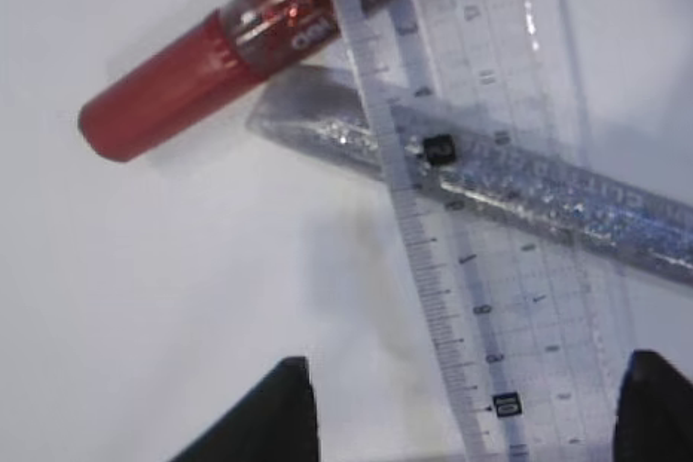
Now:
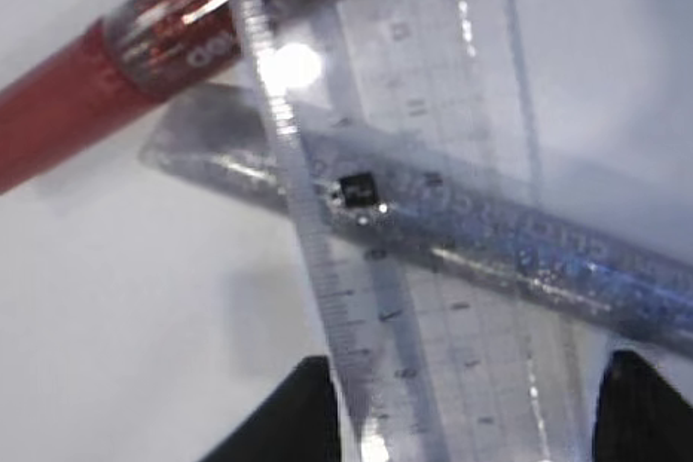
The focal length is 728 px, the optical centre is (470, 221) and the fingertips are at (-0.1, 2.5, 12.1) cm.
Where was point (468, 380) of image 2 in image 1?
[536, 313]
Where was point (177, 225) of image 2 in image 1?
[270, 187]
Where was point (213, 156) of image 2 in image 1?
[308, 123]
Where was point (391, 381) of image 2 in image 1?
[470, 316]
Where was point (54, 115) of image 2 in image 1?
[178, 90]
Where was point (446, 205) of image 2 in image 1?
[503, 162]
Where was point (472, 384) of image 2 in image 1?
[539, 316]
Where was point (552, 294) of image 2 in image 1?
[595, 239]
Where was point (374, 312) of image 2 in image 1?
[454, 256]
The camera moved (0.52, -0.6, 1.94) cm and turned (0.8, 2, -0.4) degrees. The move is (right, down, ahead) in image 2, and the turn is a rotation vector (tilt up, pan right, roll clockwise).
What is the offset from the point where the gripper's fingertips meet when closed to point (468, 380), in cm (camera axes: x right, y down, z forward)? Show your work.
Same point in image 1: (536, 313)
Lens distortion: small
Without the rotation = (536, 313) rotated by (-0.8, -2, 0.4) degrees = (510, 323)
Shift in y = 323 - 380 = -57 px
Pixels from centre = 323 - 221 = 102 px
Depth = (focal length * move down - pixels from centre * move ahead) / shift = (728 * (-0.6) - 102 * 1.94) / (-57) = (-436.8 - 197.88) / (-57) = -634.68 / (-57) = 11.1 cm
Right of the camera = (x - centre x) * depth / focal length = (468 - 470) * 11.1 / 728 = 0.0 cm
Down from the camera = (y - centre y) * depth / focal length = (380 - 221) * 11.1 / 728 = 2.4 cm
From the fingertips = (right, down, depth) - fingertips = (0.0, 2.4, 11.1) - (-0.1, 2.5, 12.1) = (0.1, -0.1, -1.0) cm
Is that point where the fingertips would close? yes
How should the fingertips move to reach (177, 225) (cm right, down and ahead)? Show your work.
Same point in image 1: (270, 187)
Lens distortion: small
Without the rotation = (270, 187) rotated by (-0.8, -2, 0.4) degrees = (243, 195)
Shift in x = 243 - 177 = 66 px
Pixels from centre = 243 - 470 = -227 px
Depth = (focal length * move right - pixels from centre * move ahead) / shift = (728 * 0.52 - (-227) * 1.94) / 66 = (378.56 - (-440.38)) / 66 = 818.94 / 66 = 12.4 cm
Right of the camera = (x - centre x) * depth / focal length = (177 - 470) * 12.4 / 728 = -5.0 cm
Down from the camera = (y - centre y) * depth / focal length = (225 - 221) * 12.4 / 728 = 0.1 cm
From the fingertips = (right, down, depth) - fingertips = (-5.0, 0.1, 12.4) - (-0.1, 2.5, 12.1) = (-4.9, -2.4, 0.3) cm
Is that point where the fingertips would close? no
